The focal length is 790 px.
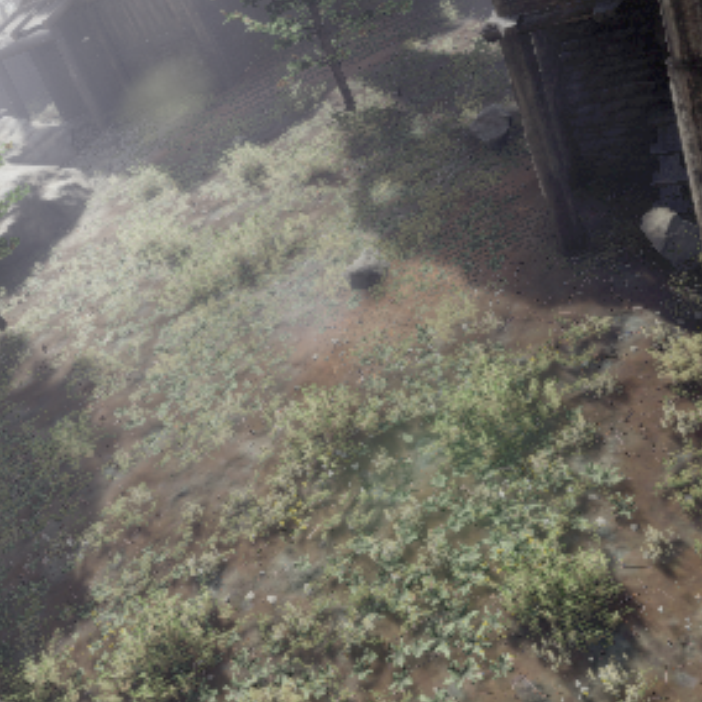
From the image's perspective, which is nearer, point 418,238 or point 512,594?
point 512,594

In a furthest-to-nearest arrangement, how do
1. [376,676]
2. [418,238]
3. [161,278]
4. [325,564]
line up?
1. [161,278]
2. [418,238]
3. [325,564]
4. [376,676]

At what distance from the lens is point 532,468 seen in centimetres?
1104

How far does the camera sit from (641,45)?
13309mm

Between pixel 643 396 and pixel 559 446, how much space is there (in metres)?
1.35

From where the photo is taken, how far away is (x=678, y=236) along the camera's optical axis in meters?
13.0

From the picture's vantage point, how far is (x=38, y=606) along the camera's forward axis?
39.2 ft

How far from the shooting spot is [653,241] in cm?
1310

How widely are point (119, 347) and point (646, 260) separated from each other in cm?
1014

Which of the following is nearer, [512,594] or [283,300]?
[512,594]

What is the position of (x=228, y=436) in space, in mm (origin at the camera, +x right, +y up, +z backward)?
(-2085, -1320, -13501)

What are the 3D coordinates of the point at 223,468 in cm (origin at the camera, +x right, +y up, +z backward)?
(-207, -176, -1297)

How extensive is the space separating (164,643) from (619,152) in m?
11.1

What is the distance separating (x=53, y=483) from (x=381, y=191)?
9.16 m

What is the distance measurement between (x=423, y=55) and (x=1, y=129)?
16.6 meters

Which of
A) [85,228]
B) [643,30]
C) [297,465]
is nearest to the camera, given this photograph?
[297,465]

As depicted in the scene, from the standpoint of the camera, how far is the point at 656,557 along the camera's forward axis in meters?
9.77

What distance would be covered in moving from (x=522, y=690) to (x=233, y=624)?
3.59 meters

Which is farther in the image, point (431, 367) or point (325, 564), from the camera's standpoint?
point (431, 367)

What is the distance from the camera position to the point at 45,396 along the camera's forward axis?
16.1 meters

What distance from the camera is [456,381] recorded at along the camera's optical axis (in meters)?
12.8

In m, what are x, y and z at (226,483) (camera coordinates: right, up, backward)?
(-1.99, -1.94, -12.72)

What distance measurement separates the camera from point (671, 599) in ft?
30.8
